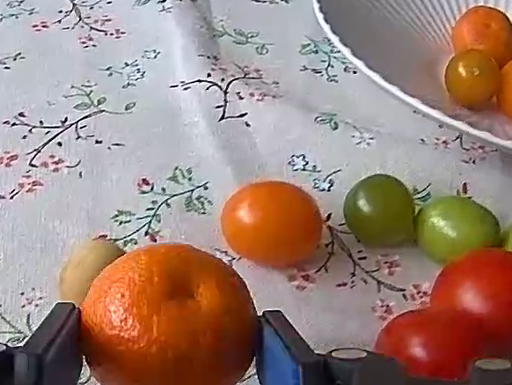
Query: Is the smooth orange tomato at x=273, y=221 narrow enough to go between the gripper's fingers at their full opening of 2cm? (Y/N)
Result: N.
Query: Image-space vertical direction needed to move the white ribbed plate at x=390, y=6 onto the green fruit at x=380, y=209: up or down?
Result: Down.
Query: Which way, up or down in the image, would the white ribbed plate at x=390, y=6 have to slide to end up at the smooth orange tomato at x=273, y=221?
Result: Down.
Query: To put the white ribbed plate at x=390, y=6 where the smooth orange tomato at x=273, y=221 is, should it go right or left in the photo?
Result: Left.
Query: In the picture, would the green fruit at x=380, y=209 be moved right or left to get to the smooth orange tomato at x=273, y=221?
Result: Left.
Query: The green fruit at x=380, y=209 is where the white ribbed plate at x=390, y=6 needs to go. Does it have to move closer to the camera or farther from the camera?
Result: Closer.
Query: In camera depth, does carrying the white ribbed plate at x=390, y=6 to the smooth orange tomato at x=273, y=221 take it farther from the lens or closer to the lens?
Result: Closer.
